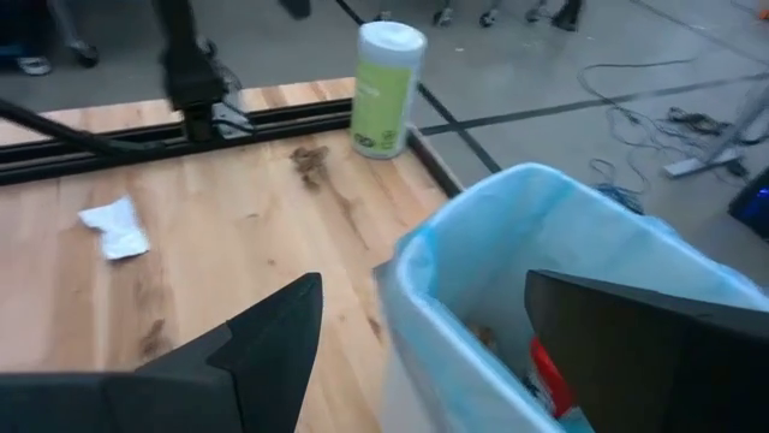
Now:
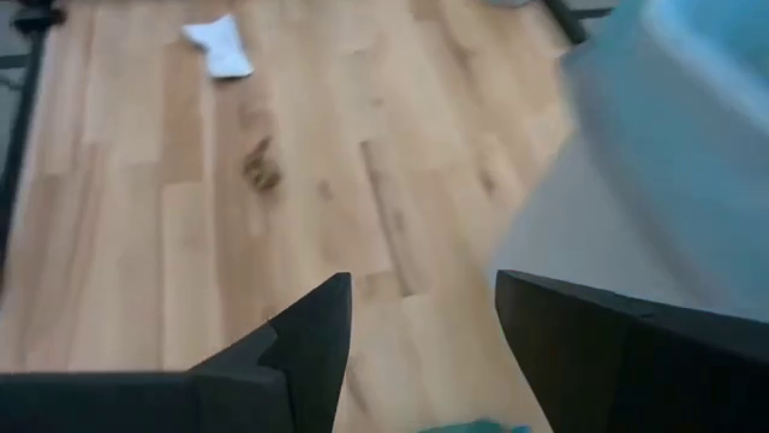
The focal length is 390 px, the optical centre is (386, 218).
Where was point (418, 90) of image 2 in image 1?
[309, 245]
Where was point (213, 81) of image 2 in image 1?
[108, 262]
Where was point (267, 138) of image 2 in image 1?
[162, 320]
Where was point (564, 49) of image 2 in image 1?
[434, 189]
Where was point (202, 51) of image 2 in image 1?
[98, 233]
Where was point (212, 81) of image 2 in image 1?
[107, 262]
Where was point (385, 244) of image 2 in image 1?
hidden
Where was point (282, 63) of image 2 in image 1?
[180, 235]
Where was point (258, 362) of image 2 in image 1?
on the gripper
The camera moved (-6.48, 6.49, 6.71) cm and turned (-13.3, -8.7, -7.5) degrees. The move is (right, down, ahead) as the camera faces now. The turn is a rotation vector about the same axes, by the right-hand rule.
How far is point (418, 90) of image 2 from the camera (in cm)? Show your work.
Match in image 1: (309, 245)
Lens distortion: small
Without the rotation = (309, 245) rotated by (13.3, 8.7, 7.5) degrees = (372, 148)
Disparity in y = 148 - 90 = 58 px
Pixels from centre = 148 - 218 = -70 px
Depth = (focal length * move down - pixels from centre * move ahead) / disparity = (390 * 6.49 - (-70) * 6.71) / 58 = (2531.1 - (-469.7)) / 58 = 3000.8 / 58 = 51.7 cm
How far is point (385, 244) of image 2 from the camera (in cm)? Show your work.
Match in image 1: hidden, so can't triangulate
Depth by eye: about 41.1 cm
